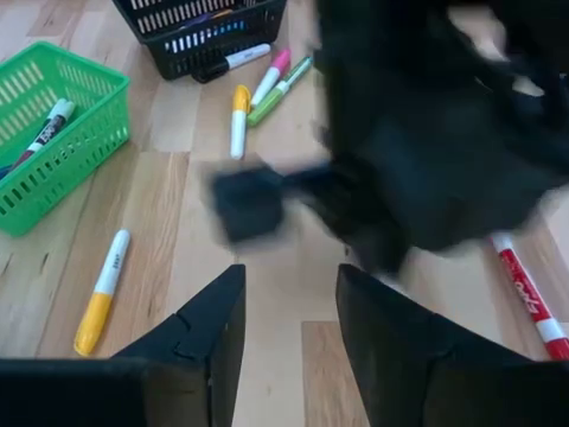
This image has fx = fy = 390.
For the log: distance between the green basket seen at (7,135) and the surface at (213,361)? Measure in inches.
Answer: About 14.1 inches
Give me the depth of the green basket seen at (7,135). Measure in inches.
Answer: About 12.6 inches
Which one is less deep in the scene, the black basket seen at (197,29) or the yellow-capped marker seen at (102,294)?
Answer: The yellow-capped marker
I want to know how far the black basket seen at (197,29) is from the yellow-capped marker seen at (102,294). Measure in inches.
Answer: About 9.7 inches
is the surface at (213,361) nearer to camera compared to the surface at (464,305)
Answer: Yes
In terms of distance from the camera, by what margin does the surface at (195,77) exceed the surface at (561,300)? Measure in inches.
Answer: About 4.8 inches
